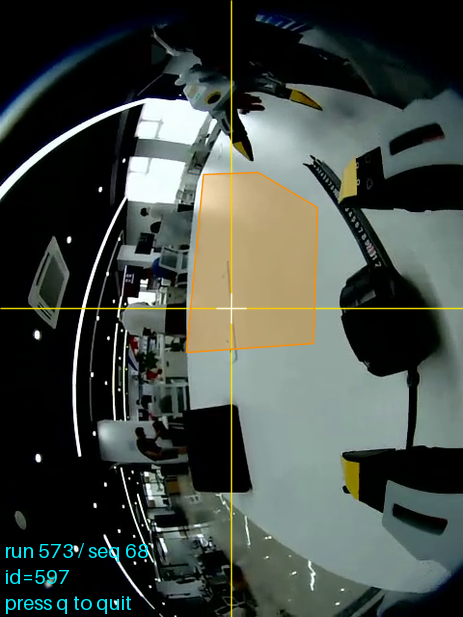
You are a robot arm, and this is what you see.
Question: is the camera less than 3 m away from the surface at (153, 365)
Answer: no

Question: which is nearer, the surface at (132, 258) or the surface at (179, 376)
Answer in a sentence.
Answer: Of the surface at (179, 376) and the surface at (132, 258), the one nearer the lens is the surface at (179, 376).

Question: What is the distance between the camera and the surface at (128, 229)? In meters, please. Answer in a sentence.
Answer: The surface at (128, 229) sits 5.89 m from the camera.

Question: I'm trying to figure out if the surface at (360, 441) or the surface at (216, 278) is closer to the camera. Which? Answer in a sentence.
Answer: Between the surface at (360, 441) and the surface at (216, 278), the one closer to the camera is the surface at (360, 441).

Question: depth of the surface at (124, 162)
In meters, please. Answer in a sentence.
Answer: Relative to the camera, the surface at (124, 162) sits at a depth of 3.59 m.

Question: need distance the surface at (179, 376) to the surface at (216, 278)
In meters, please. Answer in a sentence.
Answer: distance from the surface at (179, 376) to the surface at (216, 278) is roughly 3.16 m

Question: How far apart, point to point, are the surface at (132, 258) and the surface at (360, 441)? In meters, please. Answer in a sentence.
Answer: The 3D distance between the surface at (132, 258) and the surface at (360, 441) comes to 6.83 m.

